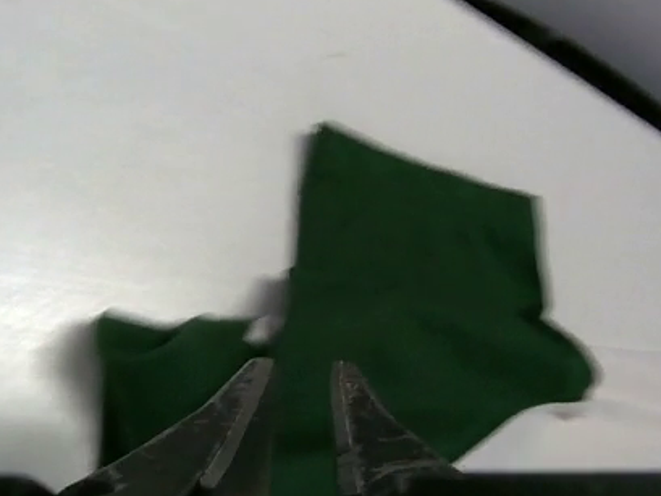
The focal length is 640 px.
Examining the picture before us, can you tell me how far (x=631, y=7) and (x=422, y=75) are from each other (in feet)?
0.667

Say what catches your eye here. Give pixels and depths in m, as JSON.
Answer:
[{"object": "green t-shirt", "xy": [417, 267], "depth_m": 0.357}]

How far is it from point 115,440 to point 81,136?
5.04 inches

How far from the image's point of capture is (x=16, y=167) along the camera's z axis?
0.255 meters

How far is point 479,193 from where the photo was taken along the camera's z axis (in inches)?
15.50

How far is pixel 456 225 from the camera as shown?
38.0 cm

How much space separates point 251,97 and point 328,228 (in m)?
0.076

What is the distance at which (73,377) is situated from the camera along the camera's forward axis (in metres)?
0.249

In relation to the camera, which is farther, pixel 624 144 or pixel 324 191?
pixel 624 144

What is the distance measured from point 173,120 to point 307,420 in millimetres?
151

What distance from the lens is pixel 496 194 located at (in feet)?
1.314

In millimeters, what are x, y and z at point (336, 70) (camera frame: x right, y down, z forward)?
(4, -97, 361)

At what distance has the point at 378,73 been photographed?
0.378m

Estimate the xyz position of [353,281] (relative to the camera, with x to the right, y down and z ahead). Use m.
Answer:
(0.012, 0.018, 0.328)

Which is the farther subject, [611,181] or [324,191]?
[611,181]

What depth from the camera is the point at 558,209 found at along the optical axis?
0.450 metres

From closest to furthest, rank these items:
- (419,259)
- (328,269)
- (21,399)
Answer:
(21,399), (328,269), (419,259)

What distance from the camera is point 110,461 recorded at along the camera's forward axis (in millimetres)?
245
